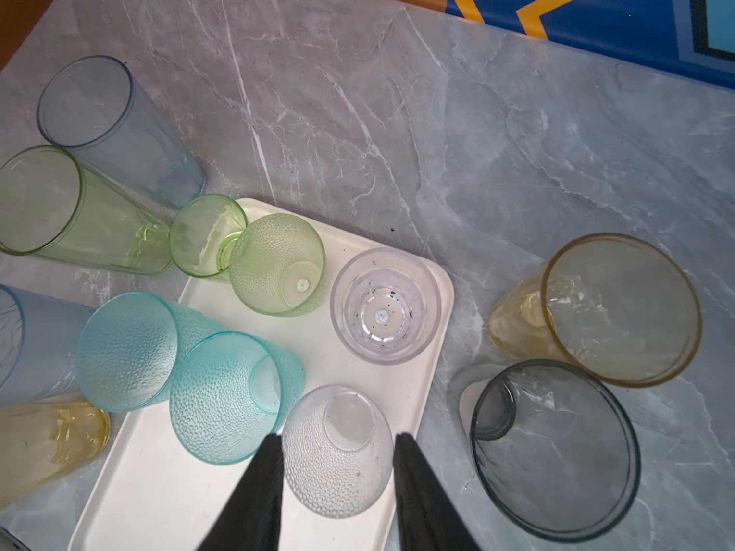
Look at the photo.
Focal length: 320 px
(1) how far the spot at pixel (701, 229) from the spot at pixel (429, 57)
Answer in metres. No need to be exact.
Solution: 0.34 metres.
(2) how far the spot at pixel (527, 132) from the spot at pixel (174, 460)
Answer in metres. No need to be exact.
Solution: 0.50 metres.
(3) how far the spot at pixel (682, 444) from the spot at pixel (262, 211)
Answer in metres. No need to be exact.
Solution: 0.45 metres.
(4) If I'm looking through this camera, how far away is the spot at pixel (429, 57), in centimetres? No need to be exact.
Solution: 40 centimetres.
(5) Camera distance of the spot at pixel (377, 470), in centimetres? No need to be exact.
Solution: 22 centimetres.
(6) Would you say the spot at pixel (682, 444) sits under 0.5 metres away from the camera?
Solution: Yes.
